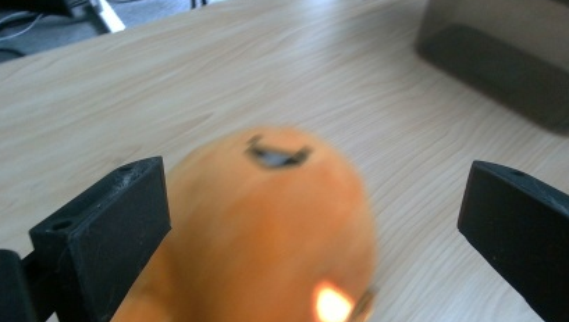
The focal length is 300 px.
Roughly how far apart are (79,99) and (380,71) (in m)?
0.321

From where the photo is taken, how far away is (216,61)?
34.3cm

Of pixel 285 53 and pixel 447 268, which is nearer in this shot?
pixel 447 268

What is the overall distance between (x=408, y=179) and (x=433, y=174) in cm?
2.5

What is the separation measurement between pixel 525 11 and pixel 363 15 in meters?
0.194

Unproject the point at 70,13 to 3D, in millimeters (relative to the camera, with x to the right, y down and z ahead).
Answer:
(-917, -634, 1270)

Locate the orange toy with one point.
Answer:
[269,228]

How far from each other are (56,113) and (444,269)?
0.363m

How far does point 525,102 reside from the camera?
32.2 cm

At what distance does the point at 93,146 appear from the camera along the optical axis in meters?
0.265

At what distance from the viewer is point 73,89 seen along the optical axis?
308 millimetres

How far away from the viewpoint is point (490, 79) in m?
0.343

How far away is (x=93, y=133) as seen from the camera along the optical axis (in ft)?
0.895

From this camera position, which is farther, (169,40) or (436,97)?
(169,40)

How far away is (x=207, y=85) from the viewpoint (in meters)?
0.317

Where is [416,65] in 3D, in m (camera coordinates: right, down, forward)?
(0.156, -0.112, 0.353)

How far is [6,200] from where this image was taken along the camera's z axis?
23.1 cm

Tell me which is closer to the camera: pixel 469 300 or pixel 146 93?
pixel 469 300
